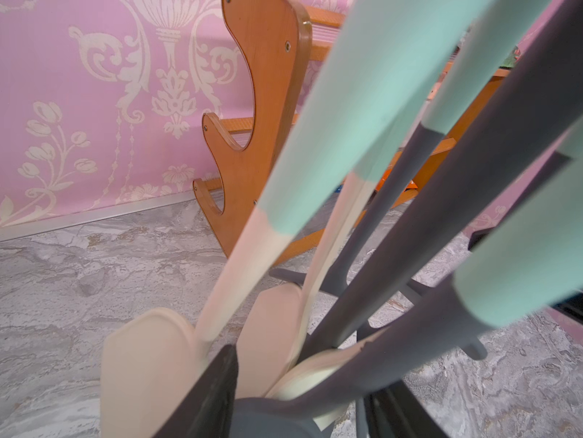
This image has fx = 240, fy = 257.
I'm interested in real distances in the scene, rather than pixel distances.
The Euclidean distance from the point at (412, 415) to the point at (221, 53) measures 385 millimetres.
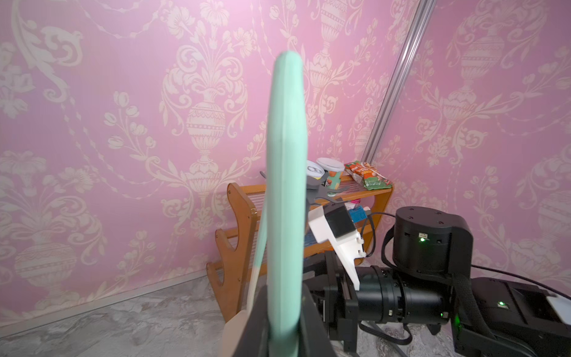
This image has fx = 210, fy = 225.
The Euclidean distance from the point at (106, 262) to the point at (453, 149) measures 930 millimetres.
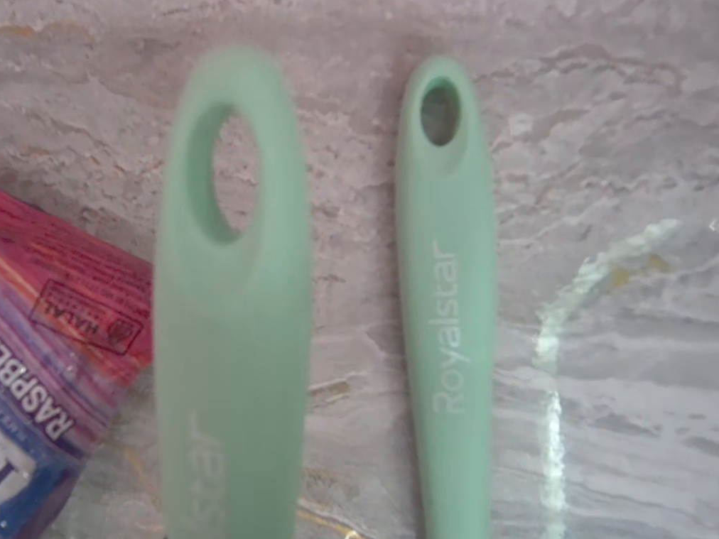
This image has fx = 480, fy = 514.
The Euclidean distance from the point at (300, 64) to the point at (66, 536) measures 136 millimetres.
